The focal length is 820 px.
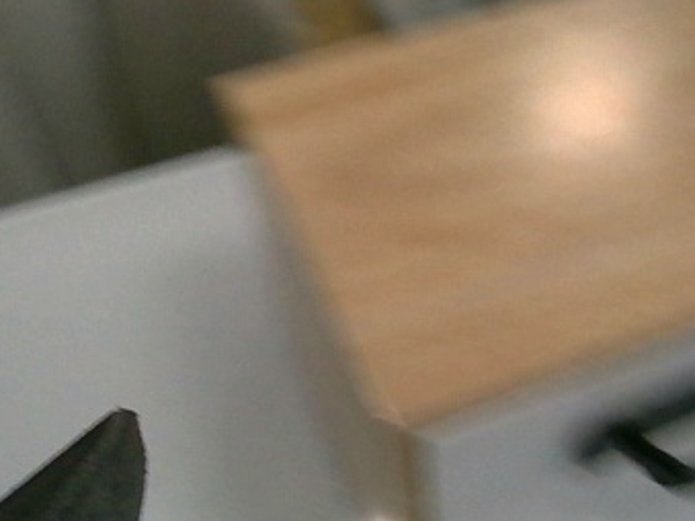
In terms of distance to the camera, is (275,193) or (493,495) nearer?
(493,495)

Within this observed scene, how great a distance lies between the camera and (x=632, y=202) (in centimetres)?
34.6

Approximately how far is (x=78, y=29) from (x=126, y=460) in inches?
37.77

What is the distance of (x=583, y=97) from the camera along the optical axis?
0.417 metres

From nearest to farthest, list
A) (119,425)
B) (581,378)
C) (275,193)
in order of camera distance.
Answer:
1. (119,425)
2. (581,378)
3. (275,193)

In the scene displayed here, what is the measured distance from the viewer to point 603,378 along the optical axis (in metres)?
0.294

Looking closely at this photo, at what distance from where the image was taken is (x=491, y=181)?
36.8 cm

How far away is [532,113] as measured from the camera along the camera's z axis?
40.9 centimetres

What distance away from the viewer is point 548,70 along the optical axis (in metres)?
0.443

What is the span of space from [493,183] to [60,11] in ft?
2.422

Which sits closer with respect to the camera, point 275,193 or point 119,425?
point 119,425

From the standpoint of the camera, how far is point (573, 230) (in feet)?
1.100

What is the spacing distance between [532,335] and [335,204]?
11.5 cm

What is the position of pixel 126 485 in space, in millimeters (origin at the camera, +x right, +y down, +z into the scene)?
(-25, 26, 94)

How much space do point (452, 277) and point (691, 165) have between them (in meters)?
0.131

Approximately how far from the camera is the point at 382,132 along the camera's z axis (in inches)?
16.13

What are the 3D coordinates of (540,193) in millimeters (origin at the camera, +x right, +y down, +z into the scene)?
(84, -29, 358)

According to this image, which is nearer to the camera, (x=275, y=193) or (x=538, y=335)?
(x=538, y=335)

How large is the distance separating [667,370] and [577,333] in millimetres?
44

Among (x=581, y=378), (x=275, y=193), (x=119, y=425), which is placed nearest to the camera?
(x=119, y=425)

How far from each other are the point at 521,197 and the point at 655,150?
0.072 metres

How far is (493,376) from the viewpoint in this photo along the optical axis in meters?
0.281

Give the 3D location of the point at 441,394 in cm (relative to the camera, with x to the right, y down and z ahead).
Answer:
(3.2, 4.6, 27.7)
